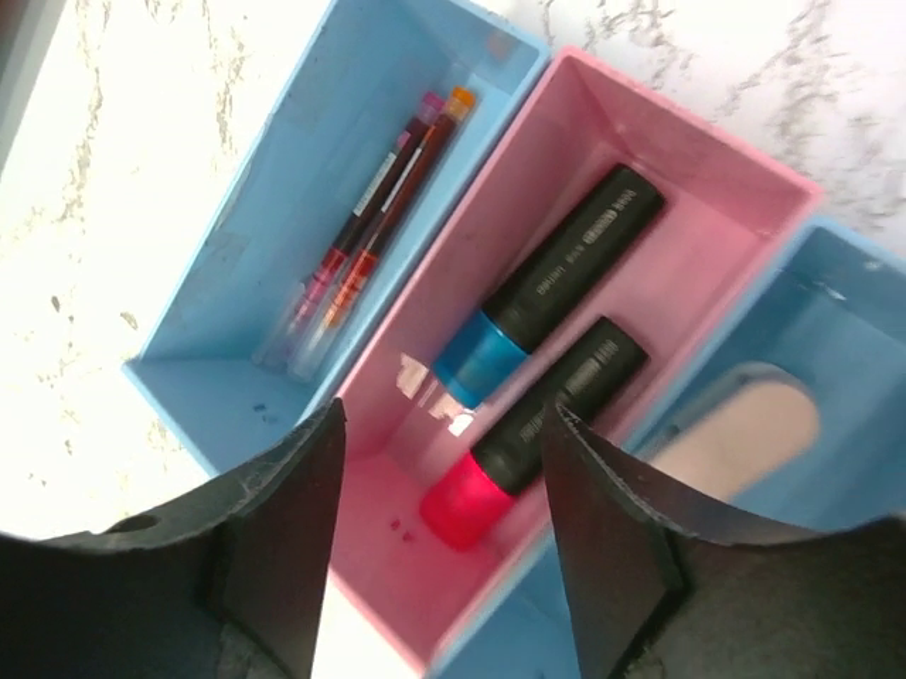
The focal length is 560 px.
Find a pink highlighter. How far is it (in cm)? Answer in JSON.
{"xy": [473, 495], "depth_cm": 21.2}
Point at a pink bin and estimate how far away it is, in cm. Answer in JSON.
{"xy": [589, 119], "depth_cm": 18.0}
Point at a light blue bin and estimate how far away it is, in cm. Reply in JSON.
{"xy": [375, 55], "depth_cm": 19.4}
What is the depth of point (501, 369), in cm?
20.9
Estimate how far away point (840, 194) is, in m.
0.184
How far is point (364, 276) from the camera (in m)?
0.239
